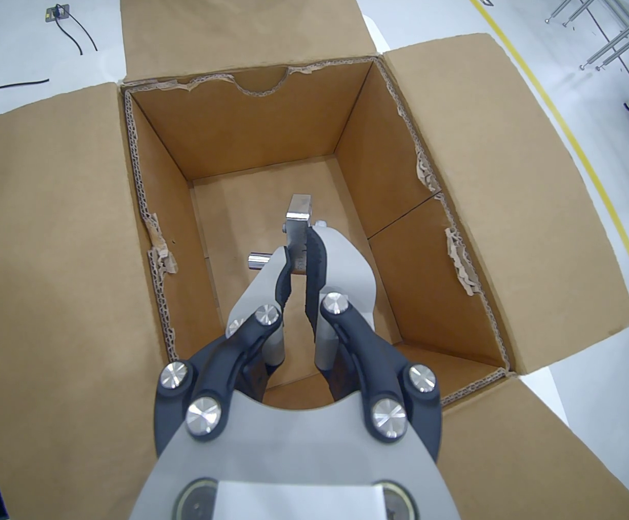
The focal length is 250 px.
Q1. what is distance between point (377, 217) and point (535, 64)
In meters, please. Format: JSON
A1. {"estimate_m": 2.424}

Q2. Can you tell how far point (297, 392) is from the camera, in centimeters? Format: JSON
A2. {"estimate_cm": 26.4}

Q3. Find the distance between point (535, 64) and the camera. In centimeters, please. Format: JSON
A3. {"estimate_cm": 158.9}

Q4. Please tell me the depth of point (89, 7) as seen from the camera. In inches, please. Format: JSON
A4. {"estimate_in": 38.2}

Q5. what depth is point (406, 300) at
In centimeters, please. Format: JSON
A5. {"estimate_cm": 29.0}

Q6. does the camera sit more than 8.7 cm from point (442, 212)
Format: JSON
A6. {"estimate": true}

